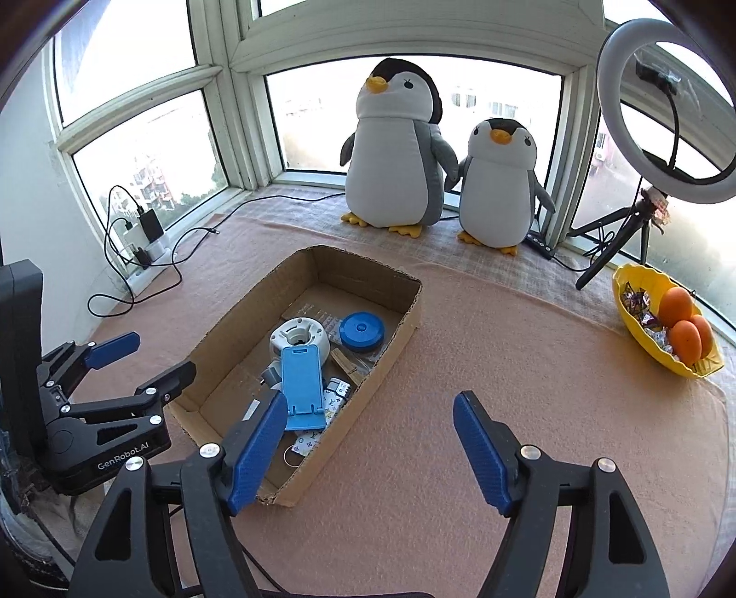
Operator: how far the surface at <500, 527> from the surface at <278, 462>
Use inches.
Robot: Roughly 8.6 in.
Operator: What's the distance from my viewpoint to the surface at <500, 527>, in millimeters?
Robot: Roughly 186 mm.
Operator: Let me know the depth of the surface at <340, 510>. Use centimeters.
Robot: Roughly 21.3 cm.
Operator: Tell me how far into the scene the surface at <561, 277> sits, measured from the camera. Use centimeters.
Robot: Roughly 38.2 cm.
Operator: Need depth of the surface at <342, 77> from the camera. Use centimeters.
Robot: Roughly 42.7 cm.
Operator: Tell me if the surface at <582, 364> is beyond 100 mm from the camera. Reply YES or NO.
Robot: YES.
